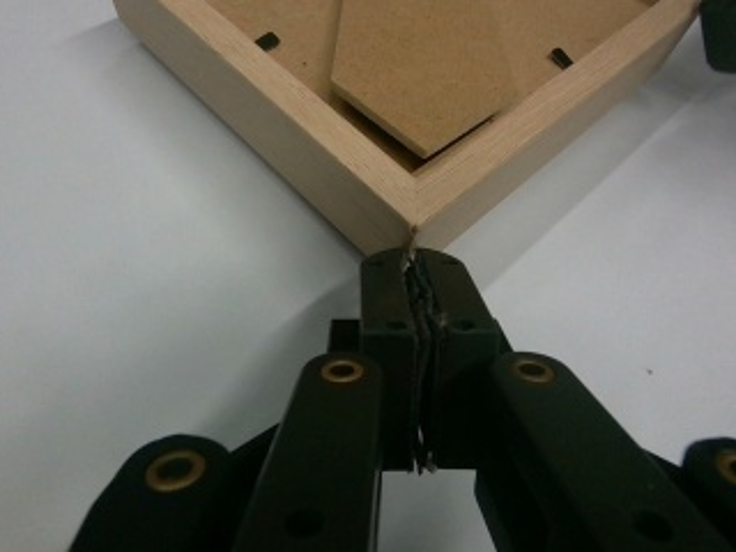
From this vantage point, how far off is the surface at (54, 293), in metres? Return JSON.

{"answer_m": 0.114}

If I'm looking through this camera, how far away is the surface at (132, 97), in metres? Return JSON.

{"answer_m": 0.145}

Camera-to-surface at (612, 226) range, in metres? Return JSON.

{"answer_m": 0.138}

What's the depth of the surface at (72, 468) in this frame, in metres? Return JSON.

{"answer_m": 0.097}

depth check: the surface at (686, 132) vs the surface at (293, 67), which is farther
Return JSON.

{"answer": "surface at (686, 132)"}

